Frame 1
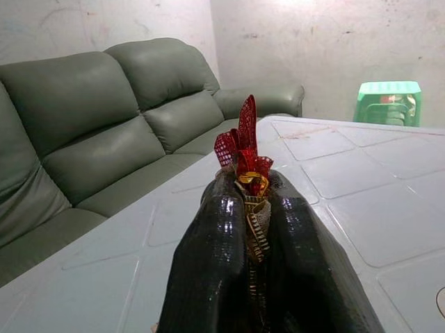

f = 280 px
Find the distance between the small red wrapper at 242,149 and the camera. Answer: 0.090 m
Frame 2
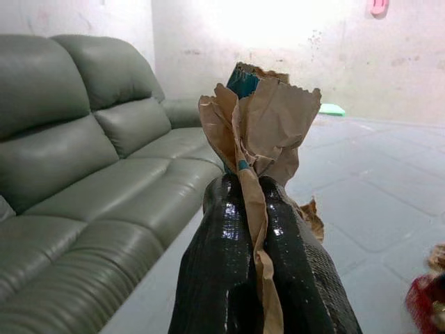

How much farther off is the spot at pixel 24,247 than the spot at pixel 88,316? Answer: 0.194 m
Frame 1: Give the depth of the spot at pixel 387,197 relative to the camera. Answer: 0.360 m
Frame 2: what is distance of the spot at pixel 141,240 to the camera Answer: 0.781 m
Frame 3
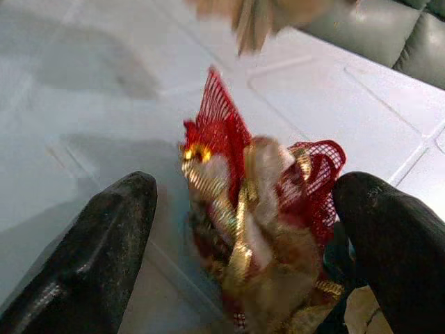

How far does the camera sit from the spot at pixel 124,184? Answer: 0.082 m
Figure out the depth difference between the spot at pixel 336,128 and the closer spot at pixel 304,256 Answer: 0.124 m
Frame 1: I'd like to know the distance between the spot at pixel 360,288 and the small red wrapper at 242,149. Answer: 0.050 m
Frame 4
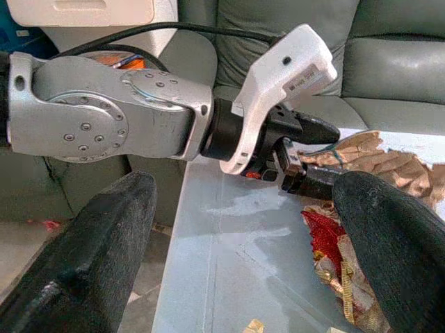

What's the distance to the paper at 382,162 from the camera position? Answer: 0.233 m
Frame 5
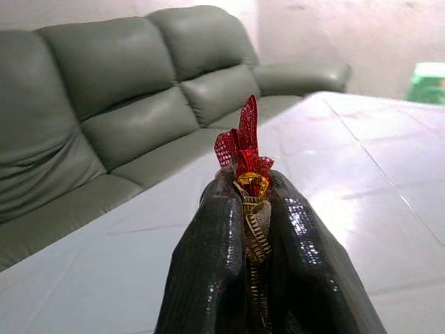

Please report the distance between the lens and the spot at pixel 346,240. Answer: 0.267 m
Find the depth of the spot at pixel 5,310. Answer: 0.234 m
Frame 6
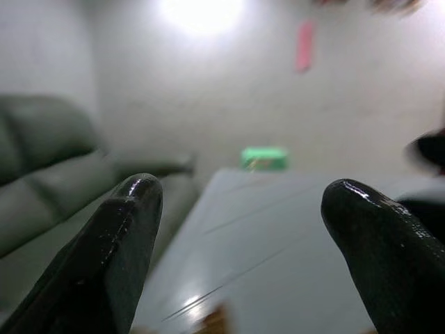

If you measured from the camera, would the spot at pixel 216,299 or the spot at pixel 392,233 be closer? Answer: The spot at pixel 392,233
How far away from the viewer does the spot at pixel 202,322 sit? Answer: 0.279 m
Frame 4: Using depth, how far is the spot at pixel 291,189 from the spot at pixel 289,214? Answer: 0.028 m
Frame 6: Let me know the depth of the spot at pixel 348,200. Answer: 0.088 m
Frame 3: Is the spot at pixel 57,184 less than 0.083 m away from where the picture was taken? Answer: Nope
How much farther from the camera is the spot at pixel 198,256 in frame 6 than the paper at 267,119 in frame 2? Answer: 0.293 m
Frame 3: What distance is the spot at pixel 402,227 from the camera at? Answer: 0.069 m
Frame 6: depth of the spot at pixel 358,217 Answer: 0.082 m
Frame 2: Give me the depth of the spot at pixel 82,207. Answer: 0.933 m
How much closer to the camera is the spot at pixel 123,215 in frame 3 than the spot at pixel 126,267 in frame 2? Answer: 0.626 m
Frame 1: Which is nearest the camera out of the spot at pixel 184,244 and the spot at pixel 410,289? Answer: The spot at pixel 184,244
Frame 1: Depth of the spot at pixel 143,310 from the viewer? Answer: 0.253 m
